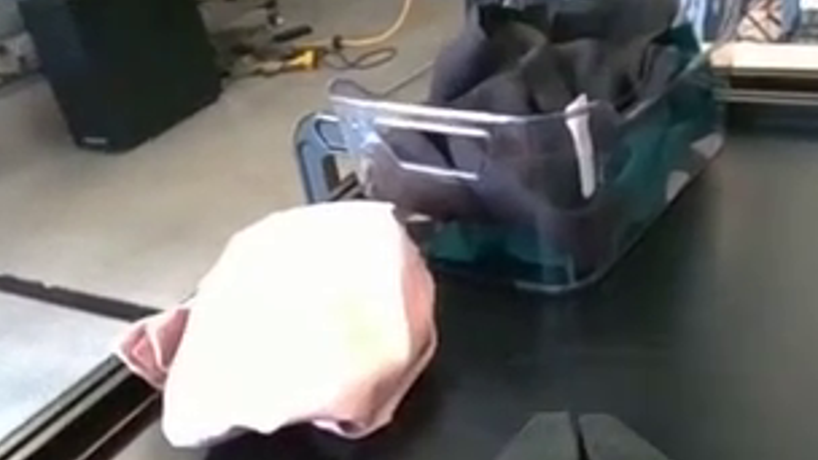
[request] How far is the pale pink towel at (294, 342) from where the picture was taken (cm)? Answer in a sentence.
[reply] The z-distance from the camera to the pale pink towel at (294, 342) is 39.1 centimeters.
[request] Looking at the pale pink towel at (294, 342), how wide is it (cm)? Answer in a sentence.
[reply] The pale pink towel at (294, 342) measures 13.8 centimeters across.
